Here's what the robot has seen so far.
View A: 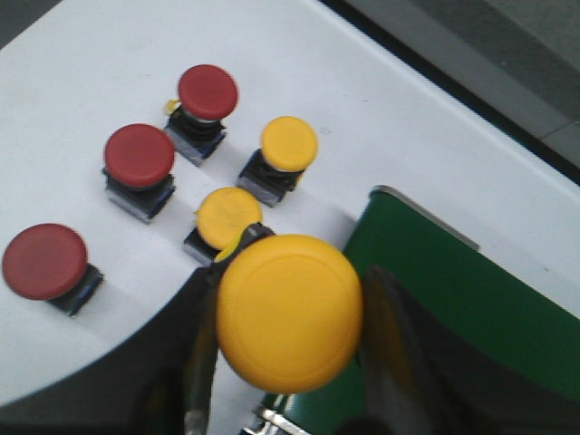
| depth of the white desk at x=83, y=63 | 34.1 centimetres |
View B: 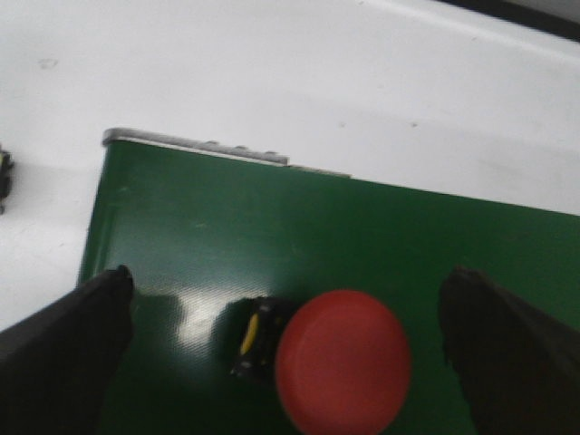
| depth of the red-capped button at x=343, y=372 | 12.8 centimetres |
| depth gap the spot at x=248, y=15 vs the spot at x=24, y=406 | 22.9 centimetres |
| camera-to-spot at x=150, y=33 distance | 27.6 centimetres |
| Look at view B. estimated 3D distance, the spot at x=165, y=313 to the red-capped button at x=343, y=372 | 8.2 centimetres |
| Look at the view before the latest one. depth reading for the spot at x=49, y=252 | 22.2 centimetres |
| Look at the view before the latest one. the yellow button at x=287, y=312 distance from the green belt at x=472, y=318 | 21.5 centimetres |
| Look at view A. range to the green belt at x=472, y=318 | 28.4 centimetres |
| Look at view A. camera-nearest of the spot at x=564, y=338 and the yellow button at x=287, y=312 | the yellow button at x=287, y=312 |
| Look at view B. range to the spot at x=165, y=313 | 17.8 centimetres |
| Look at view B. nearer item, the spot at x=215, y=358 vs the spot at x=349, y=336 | the spot at x=349, y=336 |
